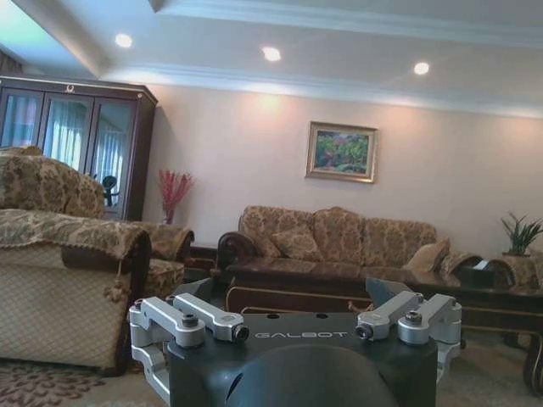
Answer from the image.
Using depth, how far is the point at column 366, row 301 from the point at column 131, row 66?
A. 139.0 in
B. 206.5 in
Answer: A. 139.0 in
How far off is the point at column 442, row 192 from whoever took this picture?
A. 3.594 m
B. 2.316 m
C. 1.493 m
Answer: A. 3.594 m
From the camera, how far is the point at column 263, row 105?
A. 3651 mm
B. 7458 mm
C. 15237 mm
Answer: A. 3651 mm
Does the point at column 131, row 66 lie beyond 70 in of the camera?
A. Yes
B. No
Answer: A. Yes
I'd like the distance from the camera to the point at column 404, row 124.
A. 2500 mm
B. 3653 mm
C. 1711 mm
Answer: B. 3653 mm
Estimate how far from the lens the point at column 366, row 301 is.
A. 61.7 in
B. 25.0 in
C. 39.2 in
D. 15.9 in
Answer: A. 61.7 in
